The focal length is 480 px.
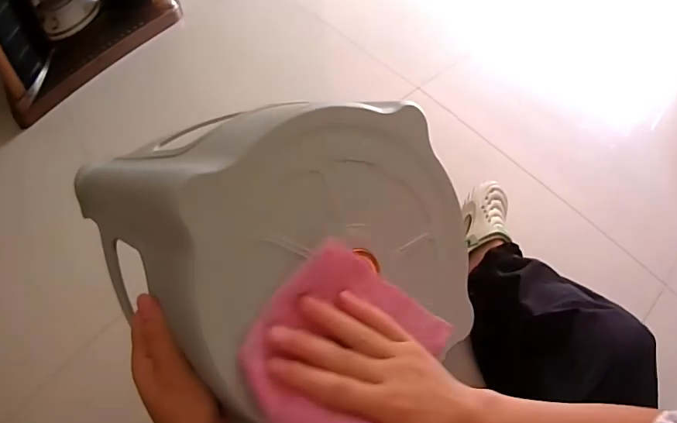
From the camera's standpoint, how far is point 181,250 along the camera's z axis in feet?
0.882

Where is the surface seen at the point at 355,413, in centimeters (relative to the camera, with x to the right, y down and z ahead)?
(0.6, 12.7, 28.5)

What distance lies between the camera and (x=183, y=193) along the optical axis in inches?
10.18

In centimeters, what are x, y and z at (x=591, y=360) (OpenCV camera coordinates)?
(31.4, 19.7, 52.6)

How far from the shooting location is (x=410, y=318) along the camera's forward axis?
1.167 feet

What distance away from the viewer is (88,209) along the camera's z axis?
41.3 cm

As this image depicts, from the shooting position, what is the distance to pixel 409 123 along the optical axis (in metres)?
0.357

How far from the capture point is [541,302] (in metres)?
0.659

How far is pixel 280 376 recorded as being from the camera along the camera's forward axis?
27.7 cm

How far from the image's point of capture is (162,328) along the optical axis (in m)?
0.288

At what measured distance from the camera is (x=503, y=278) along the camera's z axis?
755 millimetres
